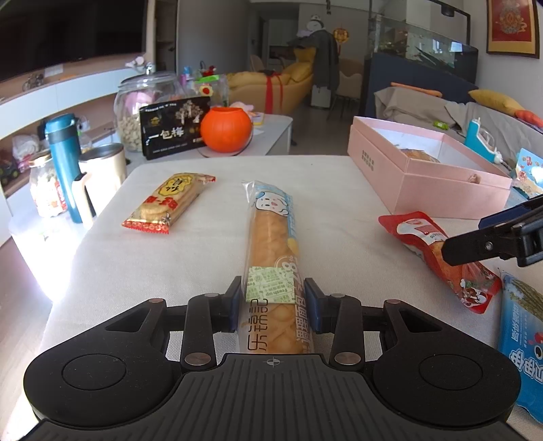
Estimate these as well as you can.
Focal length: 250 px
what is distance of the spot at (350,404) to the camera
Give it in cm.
I'd say 4 centimetres.
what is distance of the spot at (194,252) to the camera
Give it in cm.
I'd say 20 centimetres.
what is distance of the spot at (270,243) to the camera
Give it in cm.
I'd say 15 centimetres.
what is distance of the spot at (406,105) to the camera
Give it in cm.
I'd say 147 centimetres.
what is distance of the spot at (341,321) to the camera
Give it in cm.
I'd say 8 centimetres.
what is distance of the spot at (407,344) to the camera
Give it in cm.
I'd say 6 centimetres.
